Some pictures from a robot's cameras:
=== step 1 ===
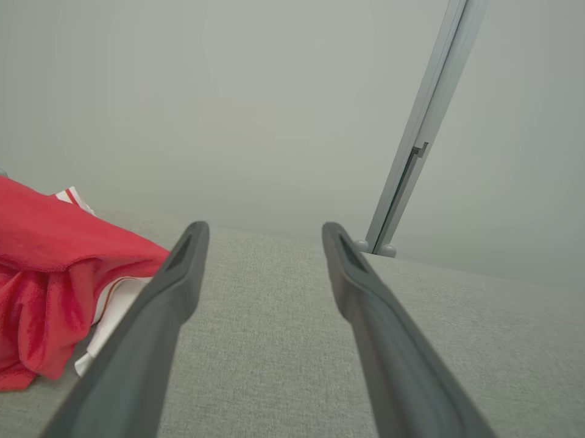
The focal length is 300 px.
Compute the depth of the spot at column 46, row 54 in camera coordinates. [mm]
approx. 588 mm
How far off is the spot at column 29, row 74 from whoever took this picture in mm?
approx. 606 mm
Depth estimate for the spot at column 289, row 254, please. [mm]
approx. 414 mm
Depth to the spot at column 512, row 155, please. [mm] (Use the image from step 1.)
approx. 650 mm
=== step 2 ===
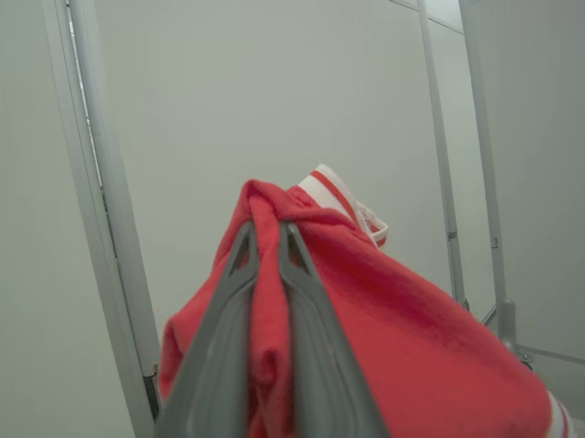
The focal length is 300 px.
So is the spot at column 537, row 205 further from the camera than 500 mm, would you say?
yep
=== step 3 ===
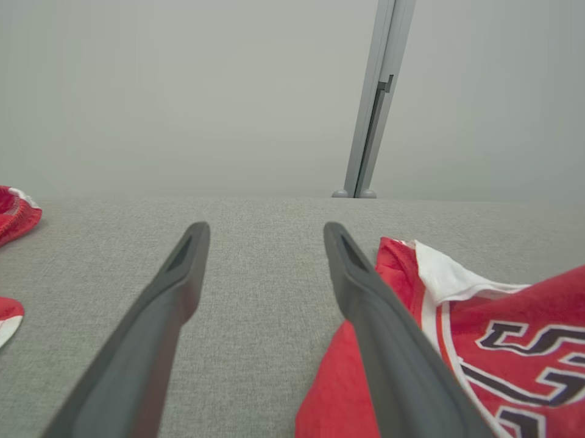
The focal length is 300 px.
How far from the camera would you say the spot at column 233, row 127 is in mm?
approx. 624 mm
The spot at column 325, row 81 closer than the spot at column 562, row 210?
nope
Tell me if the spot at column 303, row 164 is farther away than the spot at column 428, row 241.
yep
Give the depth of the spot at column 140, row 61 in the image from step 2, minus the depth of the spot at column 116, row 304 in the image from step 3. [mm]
228 mm
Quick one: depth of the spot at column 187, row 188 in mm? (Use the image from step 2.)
approx. 502 mm
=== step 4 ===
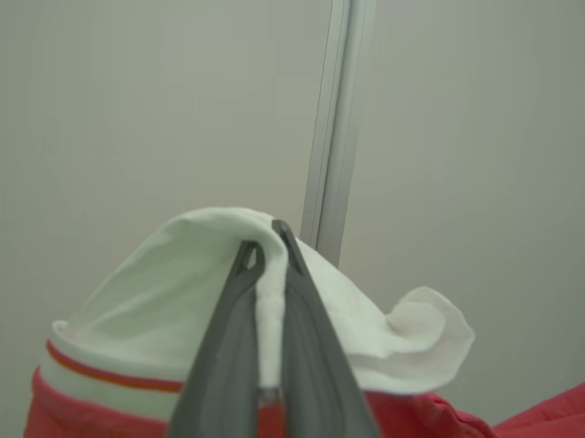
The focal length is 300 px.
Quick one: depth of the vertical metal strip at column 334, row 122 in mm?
approx. 428 mm
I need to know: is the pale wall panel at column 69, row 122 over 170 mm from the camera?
yep
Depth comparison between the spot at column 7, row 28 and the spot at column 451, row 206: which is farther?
the spot at column 451, row 206
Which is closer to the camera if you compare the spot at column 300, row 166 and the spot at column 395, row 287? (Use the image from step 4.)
the spot at column 300, row 166
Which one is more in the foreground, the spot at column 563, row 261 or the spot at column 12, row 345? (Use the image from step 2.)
the spot at column 12, row 345
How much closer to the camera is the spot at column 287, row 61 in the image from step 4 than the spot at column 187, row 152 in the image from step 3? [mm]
244 mm
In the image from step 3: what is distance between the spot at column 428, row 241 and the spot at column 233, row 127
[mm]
approx. 457 mm
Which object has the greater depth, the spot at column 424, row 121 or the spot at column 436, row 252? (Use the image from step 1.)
the spot at column 436, row 252
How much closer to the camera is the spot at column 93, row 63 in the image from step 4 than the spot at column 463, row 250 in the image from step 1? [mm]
446 mm
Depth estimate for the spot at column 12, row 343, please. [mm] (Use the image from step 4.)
approx. 294 mm
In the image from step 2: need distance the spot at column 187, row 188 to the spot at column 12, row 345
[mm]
approx. 317 mm
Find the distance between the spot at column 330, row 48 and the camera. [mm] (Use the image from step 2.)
approx. 693 mm
